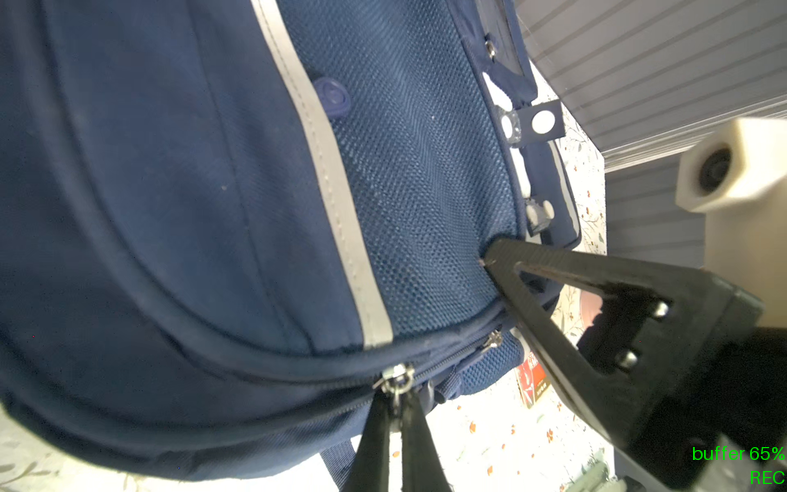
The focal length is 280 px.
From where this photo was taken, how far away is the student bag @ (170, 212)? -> I'd estimate 63 millimetres.
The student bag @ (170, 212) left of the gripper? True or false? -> true
